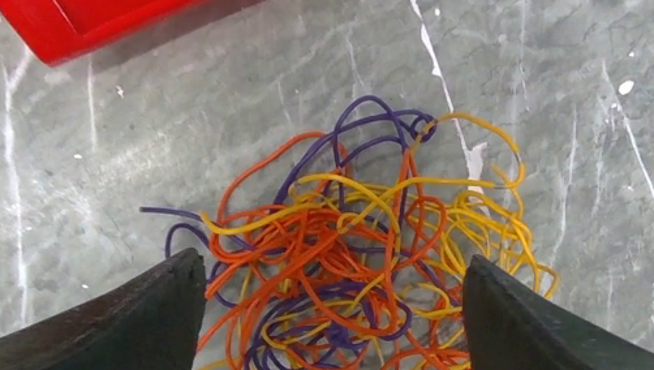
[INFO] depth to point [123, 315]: 0.098 meters
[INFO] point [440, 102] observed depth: 0.241 meters
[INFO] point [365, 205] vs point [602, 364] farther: Point [365, 205]
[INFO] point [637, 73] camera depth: 0.254 meters
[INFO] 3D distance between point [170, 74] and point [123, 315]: 0.145 meters
